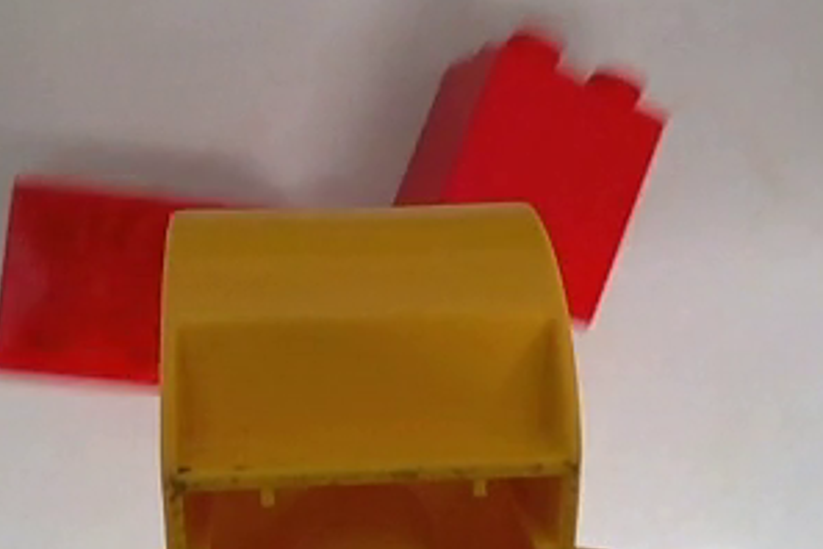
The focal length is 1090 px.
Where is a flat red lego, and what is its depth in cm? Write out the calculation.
Pixel: (90, 281)
Opposite edges: (95, 381), (117, 188)
Size in the image = sqrt((117 - 95)^2 + (381 - 188)^2) = 194 px
Physical size: about 3.1 cm
Depth = focal length * physical size / size in the image = 1090 * 3.1 / 194 = 17.4 cm
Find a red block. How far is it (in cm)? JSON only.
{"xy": [533, 167], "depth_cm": 17.8}
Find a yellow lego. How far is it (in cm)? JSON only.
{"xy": [367, 359], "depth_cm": 8.1}
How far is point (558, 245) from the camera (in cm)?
17.9
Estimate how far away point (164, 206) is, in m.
0.18
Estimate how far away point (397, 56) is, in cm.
20.6
